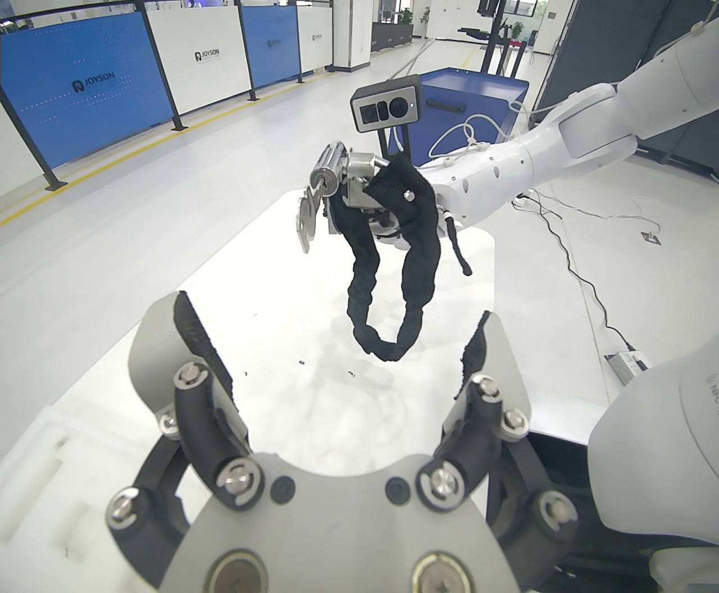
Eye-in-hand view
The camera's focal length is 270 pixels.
Prompt: Note to self: check how much farther the spot at pixel (78, 68) is from the camera than the spot at pixel (589, 258). I need it in centimetres. No need to be exact. Say it as you would aloud.
Response: Twenty-eight centimetres.

Prompt: Note to self: check how much farther the spot at pixel (185, 163) is from the camera than the silver cylinder located at (328, 170). I need it in centimetres. No need to be exact. Say it as you would aloud.
Response: Two hundred twenty-one centimetres.

Prompt: Note to self: check how much farther the spot at pixel (218, 147) is from the camera than the key located at (306, 222). I need it in centimetres. No need to be exact. Say it as you would aloud.
Response: Two hundred forty-six centimetres.

Prompt: Depth of the spot at pixel (194, 59) from the viewer? I need it in centimetres. No need to be exact. Say it as you would aloud.
Response: Two hundred eighty-one centimetres.

Prompt: What's the depth of the spot at pixel (132, 54) in this frame? I need it in centimetres. No need to be exact. Say it as you would aloud.
Response: Two hundred twenty-three centimetres.

Prompt: What's the distance from my viewpoint to the spot at pixel (214, 172)? I need it in centimetres. No need to be exact. Say it as you would aloud.
Response: Two hundred twenty-four centimetres.

Prompt: The spot at pixel (78, 68) and the silver cylinder located at (328, 170): distance? I need it in centimetres. No need to be exact. Say it as you would aloud.
Response: Three hundred thirty-one centimetres.

Prompt: Straight-line distance, the spot at pixel (185, 163) to the key located at (306, 222)? I need it in centimetres. No need to be exact. Say it as you would aloud.
Response: Two hundred ninety centimetres.

